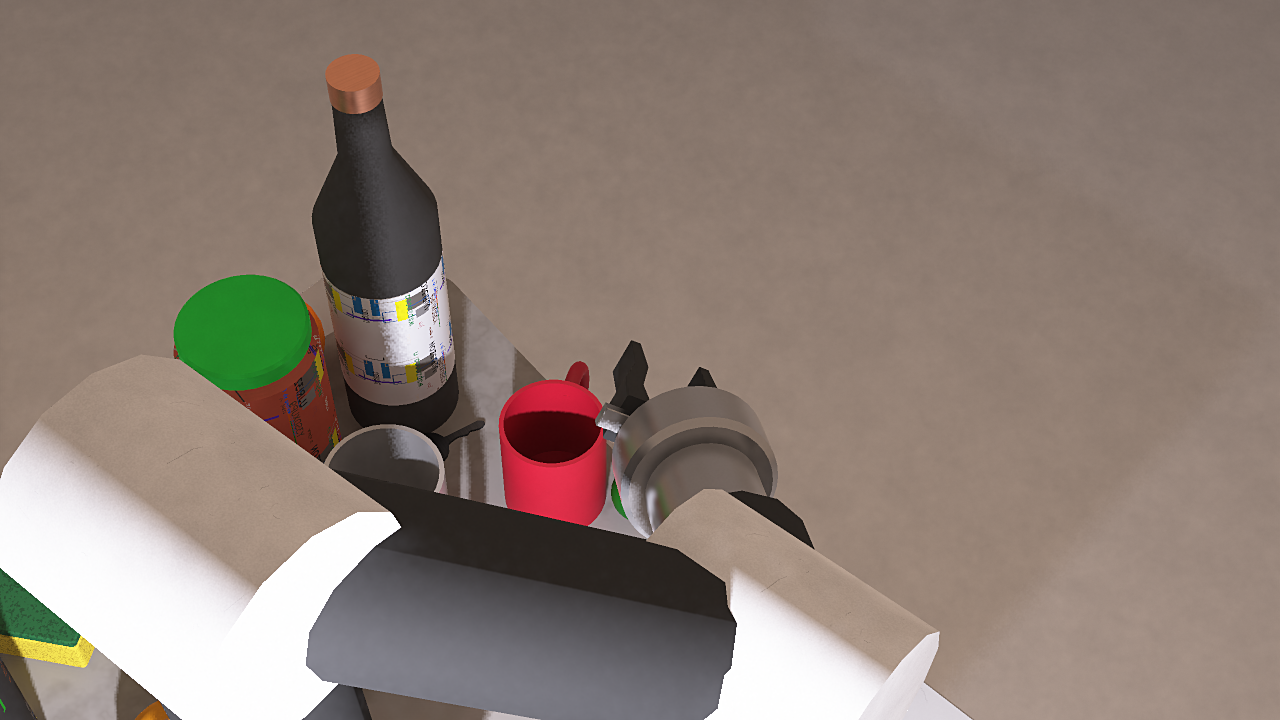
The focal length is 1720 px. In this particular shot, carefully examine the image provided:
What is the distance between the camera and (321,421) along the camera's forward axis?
1088mm

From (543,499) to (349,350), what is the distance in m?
0.16

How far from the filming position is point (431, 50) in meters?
2.58

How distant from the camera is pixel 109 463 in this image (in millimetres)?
617

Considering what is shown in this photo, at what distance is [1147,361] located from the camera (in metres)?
2.24

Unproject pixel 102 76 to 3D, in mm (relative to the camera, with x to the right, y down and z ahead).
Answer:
(-792, -418, 2538)

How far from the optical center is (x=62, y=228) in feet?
7.73

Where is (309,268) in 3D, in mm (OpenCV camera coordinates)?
(-445, -123, 2319)

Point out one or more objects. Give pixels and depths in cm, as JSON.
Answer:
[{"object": "mug", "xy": [554, 437], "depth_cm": 114.6}]

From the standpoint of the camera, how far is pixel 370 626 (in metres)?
0.64

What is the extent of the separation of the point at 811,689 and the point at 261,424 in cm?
23.9

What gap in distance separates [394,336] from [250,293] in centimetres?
9.2

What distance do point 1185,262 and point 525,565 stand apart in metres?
1.87

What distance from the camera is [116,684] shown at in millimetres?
1054

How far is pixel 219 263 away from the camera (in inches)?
91.40

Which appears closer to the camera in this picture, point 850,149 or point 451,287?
point 451,287

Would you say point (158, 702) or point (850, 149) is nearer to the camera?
point (158, 702)

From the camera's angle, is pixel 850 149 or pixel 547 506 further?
pixel 850 149
